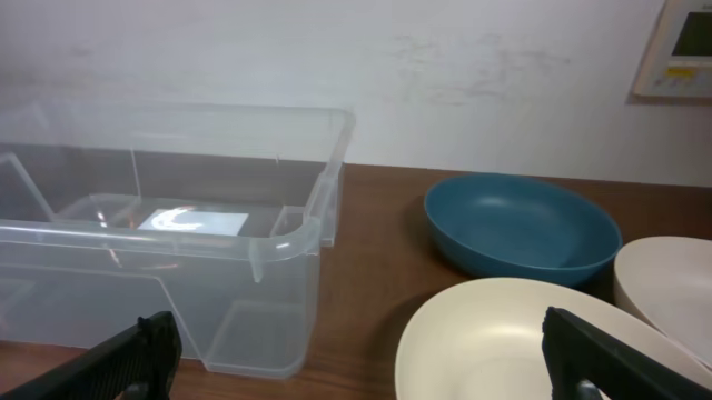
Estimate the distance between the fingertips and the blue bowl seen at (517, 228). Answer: 415 mm
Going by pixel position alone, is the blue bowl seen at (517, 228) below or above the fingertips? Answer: above
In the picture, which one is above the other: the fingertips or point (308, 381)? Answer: the fingertips
